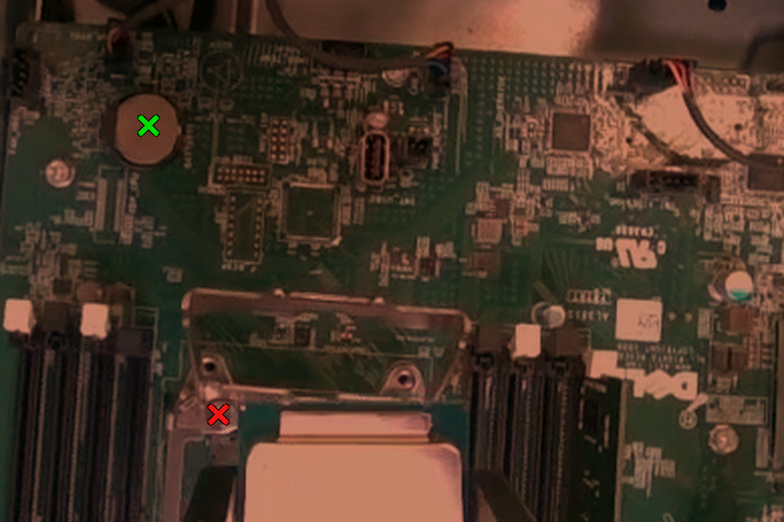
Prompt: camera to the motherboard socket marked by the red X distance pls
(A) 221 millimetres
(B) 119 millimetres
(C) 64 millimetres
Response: A

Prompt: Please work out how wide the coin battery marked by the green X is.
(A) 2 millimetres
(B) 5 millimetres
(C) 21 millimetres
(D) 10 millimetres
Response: C

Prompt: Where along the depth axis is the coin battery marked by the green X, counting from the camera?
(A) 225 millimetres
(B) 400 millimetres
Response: A

